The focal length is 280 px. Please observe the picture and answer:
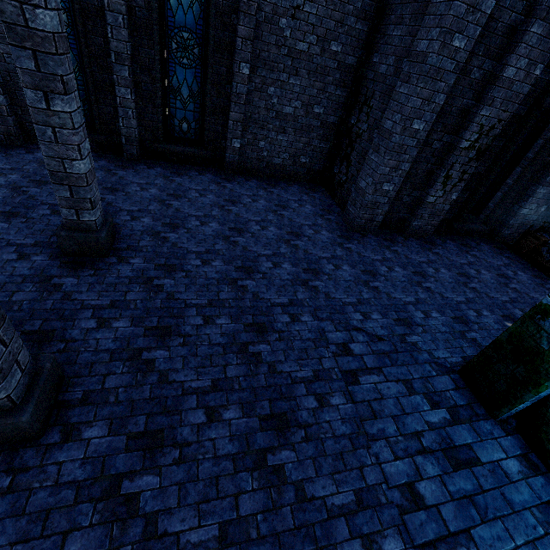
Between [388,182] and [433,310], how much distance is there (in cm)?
342

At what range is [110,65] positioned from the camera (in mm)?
7113

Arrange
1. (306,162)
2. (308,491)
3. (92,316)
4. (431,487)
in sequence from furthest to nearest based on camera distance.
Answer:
(306,162)
(92,316)
(431,487)
(308,491)

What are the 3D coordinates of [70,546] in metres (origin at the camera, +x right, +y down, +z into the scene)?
(-1.76, 2.33, 2.37)

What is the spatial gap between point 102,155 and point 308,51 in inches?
263

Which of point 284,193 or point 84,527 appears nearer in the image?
point 84,527

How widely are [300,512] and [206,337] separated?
243cm

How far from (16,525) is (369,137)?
9451mm

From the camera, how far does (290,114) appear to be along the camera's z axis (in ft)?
28.2

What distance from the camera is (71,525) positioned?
8.07 ft

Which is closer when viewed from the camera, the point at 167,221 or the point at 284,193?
the point at 167,221

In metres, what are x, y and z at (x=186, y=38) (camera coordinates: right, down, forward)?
(-2.32, -6.24, 7.25)

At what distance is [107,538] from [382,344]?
14.3 feet

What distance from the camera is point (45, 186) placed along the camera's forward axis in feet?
20.9

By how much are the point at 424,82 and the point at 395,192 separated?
247 cm

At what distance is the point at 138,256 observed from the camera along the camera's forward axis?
17.3 ft

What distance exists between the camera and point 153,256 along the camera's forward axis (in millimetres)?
5371

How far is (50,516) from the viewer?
2.47 m

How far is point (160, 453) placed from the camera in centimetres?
300

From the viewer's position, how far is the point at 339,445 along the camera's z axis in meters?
3.46

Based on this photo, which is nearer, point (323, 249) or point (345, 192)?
point (323, 249)

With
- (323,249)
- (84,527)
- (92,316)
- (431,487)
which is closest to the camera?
(84,527)

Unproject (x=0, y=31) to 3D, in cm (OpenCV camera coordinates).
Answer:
(-632, -561, 633)
